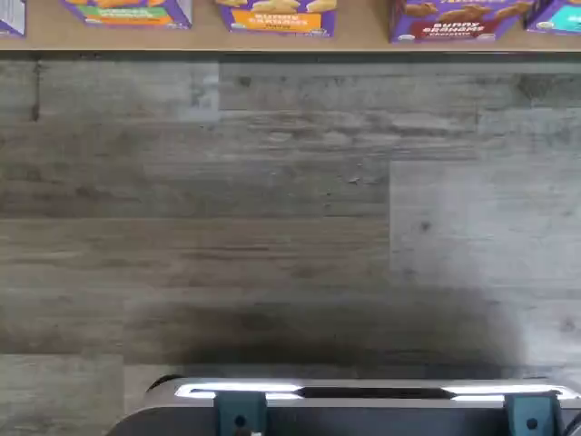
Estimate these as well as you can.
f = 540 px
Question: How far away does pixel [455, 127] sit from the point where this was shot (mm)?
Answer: About 785 mm.

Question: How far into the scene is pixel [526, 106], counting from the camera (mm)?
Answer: Depth: 783 mm.

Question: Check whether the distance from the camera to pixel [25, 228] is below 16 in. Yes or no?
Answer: no

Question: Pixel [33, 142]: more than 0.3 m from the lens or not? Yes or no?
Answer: yes

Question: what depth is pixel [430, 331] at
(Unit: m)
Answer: Looks like 0.789 m.

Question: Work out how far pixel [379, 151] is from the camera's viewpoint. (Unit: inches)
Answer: Roughly 31.0 in.

